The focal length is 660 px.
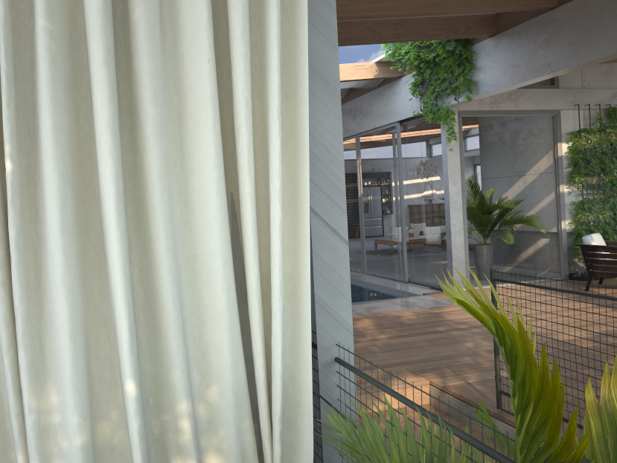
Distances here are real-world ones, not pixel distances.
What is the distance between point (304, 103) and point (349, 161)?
445 inches

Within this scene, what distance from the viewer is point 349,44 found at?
25.5 feet

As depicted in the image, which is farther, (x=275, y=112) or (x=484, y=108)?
(x=484, y=108)

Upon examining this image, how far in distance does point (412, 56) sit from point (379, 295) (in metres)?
3.63

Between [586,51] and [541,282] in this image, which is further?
[541,282]

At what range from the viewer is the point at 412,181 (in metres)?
11.0

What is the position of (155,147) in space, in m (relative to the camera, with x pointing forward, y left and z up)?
(1.96, 0.45, 0.25)

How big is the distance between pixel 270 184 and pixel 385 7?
5.01 m

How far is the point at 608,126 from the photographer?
10.4 m

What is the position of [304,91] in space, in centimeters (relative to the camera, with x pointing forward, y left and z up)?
(214, 1, 45)

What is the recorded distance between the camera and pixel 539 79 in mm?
7698

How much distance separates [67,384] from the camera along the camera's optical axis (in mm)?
1815

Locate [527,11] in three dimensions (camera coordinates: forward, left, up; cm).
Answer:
(771, -257, 258)

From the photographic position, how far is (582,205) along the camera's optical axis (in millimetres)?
10239

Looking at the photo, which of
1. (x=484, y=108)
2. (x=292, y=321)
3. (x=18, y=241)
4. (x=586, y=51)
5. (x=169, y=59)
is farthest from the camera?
(x=484, y=108)

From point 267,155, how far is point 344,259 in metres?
0.48

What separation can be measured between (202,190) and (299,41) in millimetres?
586

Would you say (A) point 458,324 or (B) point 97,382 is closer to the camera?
(B) point 97,382

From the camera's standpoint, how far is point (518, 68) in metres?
7.91

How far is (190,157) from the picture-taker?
2.06 meters

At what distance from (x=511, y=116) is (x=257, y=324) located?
8.80m

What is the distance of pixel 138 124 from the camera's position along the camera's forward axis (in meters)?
1.97

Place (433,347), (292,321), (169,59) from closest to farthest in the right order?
(169,59)
(292,321)
(433,347)
